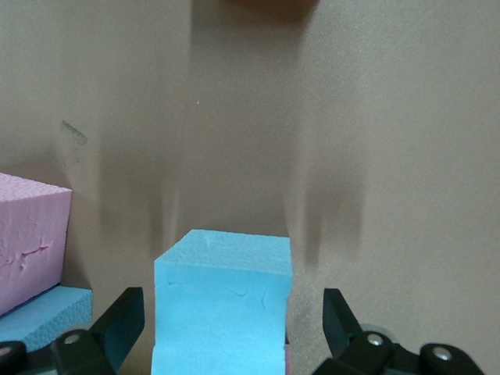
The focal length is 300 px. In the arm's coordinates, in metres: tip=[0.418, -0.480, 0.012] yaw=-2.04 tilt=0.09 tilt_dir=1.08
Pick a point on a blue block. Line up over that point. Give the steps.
Blue block: pixel (35, 323)
Going straight down, the gripper lands at: (233, 305)
Gap right in the picture ≈ -0.101 m
Gap up in the picture ≈ -0.004 m
Picture right, in the arm's axes = (cos(yaw), sin(yaw)) = (cos(-2.04), sin(-2.04)) = (-0.452, -0.892)
Picture up, in the arm's axes = (-sin(yaw), cos(yaw)) = (0.892, -0.452)
Move = gap right · picture right + gap up · picture up = -0.101 · (-0.452, -0.892) + (-0.004) · (0.892, -0.452) = (0.042, 0.092) m
Target = tip + move = (0.418, -0.480) + (0.042, 0.092) = (0.460, -0.388) m
Length of the move = √(0.042² + 0.092²) = 0.101 m
Lined up already (within 0.02 m)? 0.101 ≥ 0.02, so no
